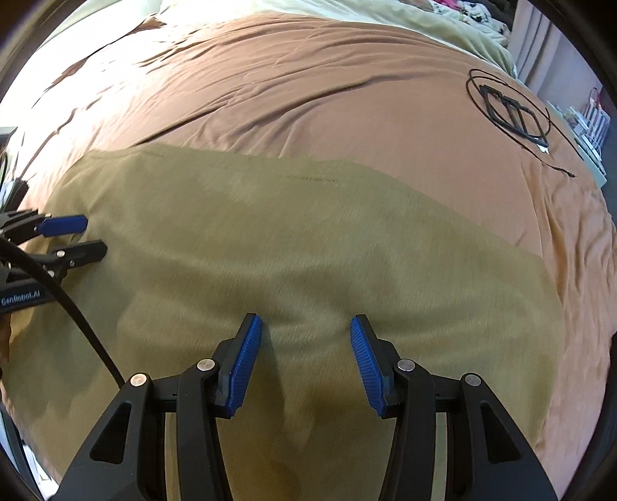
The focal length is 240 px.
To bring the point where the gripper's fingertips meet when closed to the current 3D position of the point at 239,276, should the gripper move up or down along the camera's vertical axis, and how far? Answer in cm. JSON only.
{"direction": "up", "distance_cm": 2.8}

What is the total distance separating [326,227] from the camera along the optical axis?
14.6cm

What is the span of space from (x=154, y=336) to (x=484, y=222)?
0.889 ft

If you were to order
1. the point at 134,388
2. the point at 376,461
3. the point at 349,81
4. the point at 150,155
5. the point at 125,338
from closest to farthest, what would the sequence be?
the point at 134,388 → the point at 376,461 → the point at 125,338 → the point at 150,155 → the point at 349,81

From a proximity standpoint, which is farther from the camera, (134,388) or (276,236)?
(276,236)

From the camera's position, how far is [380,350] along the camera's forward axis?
0.292ft

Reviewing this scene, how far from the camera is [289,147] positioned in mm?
201

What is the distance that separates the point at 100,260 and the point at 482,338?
0.282m

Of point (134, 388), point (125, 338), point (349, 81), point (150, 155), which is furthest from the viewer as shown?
point (349, 81)

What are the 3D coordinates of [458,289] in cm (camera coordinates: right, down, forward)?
(9.2, 1.7, 12.9)

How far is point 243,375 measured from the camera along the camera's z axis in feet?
0.269

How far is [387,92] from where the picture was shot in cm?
25.1

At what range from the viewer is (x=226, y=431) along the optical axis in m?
0.103

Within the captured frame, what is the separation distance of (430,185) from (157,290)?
23.0 cm

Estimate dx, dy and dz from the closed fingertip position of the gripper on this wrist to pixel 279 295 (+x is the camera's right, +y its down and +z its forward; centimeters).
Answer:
(-1.7, -1.9, 0.1)

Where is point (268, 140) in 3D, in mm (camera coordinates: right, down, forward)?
(-37, -112, 206)

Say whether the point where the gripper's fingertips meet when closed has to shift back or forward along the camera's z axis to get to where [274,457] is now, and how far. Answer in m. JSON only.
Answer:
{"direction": "back", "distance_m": 0.032}

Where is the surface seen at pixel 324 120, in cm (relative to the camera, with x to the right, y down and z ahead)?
(1.6, -14.4, 22.0)

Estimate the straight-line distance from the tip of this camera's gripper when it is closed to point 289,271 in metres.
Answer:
0.033

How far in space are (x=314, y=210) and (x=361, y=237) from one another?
3.5 centimetres

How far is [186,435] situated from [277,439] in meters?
0.074

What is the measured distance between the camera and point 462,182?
19.4 centimetres

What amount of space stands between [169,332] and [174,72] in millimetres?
489

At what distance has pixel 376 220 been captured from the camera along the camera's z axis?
0.148 metres

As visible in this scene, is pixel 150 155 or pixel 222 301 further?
pixel 150 155

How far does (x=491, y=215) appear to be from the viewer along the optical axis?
18.1cm
